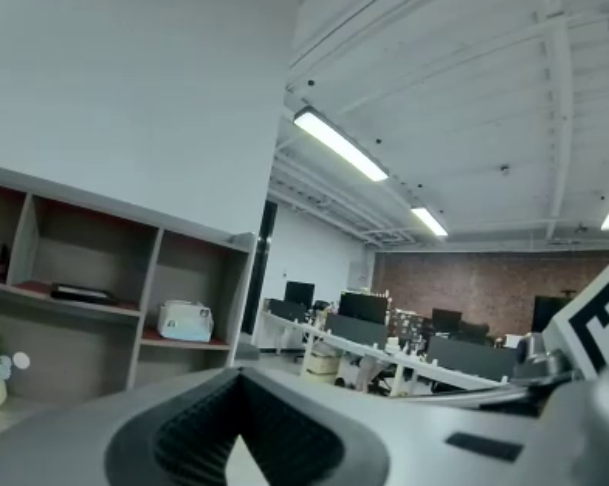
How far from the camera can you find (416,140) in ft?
7.746

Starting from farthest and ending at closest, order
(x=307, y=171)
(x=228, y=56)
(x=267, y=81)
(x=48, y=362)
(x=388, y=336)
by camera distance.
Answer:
(x=307, y=171) > (x=388, y=336) > (x=267, y=81) > (x=228, y=56) > (x=48, y=362)

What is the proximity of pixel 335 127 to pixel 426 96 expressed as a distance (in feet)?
2.785

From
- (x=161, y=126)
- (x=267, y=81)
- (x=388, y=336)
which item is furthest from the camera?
(x=388, y=336)

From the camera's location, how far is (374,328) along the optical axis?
2346 mm

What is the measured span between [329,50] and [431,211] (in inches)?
128.43

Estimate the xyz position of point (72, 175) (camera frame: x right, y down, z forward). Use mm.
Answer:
(-555, -184, 384)

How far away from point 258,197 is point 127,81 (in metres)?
0.561

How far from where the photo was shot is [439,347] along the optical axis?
187.1 cm

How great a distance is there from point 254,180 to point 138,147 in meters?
0.390

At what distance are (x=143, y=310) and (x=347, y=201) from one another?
371.8 cm

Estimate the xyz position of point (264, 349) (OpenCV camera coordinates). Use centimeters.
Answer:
(-60.9, 177.8, 365.0)

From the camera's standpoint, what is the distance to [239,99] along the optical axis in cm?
75.7

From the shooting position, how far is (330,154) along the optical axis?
2.767 metres

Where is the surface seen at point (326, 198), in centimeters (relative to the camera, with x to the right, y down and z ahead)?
(37.8, -74.9, 406.8)

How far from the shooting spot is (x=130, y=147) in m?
0.495

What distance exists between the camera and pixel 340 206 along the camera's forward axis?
4287 mm

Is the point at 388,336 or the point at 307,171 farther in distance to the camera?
the point at 307,171

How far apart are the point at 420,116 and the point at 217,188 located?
2143mm

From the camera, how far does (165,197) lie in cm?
56.0

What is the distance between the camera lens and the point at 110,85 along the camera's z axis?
44.8 cm

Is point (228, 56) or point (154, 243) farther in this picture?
point (228, 56)
